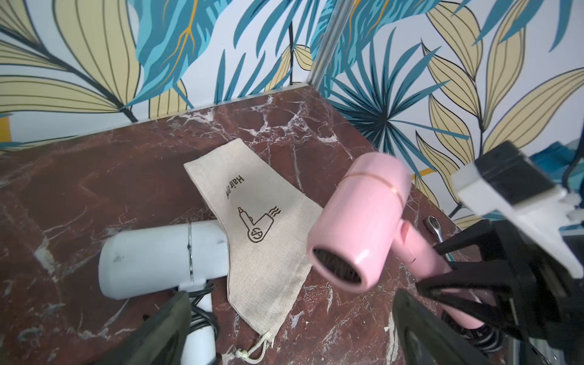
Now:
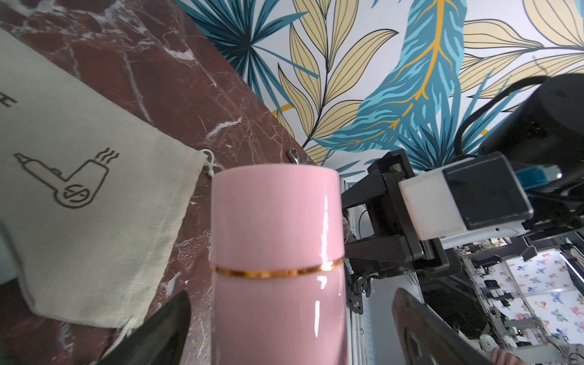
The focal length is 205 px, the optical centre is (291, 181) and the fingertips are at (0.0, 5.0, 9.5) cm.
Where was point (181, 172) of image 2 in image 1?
[314, 227]
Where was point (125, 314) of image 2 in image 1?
[265, 326]
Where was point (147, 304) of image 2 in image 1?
[278, 326]
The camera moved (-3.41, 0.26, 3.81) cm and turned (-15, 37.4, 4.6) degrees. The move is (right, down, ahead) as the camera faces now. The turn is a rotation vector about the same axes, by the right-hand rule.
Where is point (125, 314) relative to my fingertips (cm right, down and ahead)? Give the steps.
Match in image 1: (265, 326)
Lens distortion: small, but non-square pixels can throw off triangulation
Depth by eye: about 18.1 cm
Right of the camera: about -14.8 cm
Down from the camera: about 11.1 cm
Offset = (right, down, depth) - fingertips = (-14.8, 11.1, 18.1) - (0.0, 5.0, 9.5) = (-14.8, 6.1, 8.6) cm
Is that point where the fingertips would close? no
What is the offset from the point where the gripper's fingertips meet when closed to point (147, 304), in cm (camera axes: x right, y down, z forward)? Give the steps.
Match in image 1: (278, 326)
Lens distortion: small, but non-square pixels can throw off triangulation
Depth by eye: about 19.3 cm
Right of the camera: about -13.6 cm
Down from the camera: about 10.9 cm
Offset = (right, down, depth) - fingertips = (-13.6, 10.9, 19.3) - (0.0, 5.0, 9.5) = (-13.6, 5.9, 9.8) cm
Is that point where the fingertips would close? no
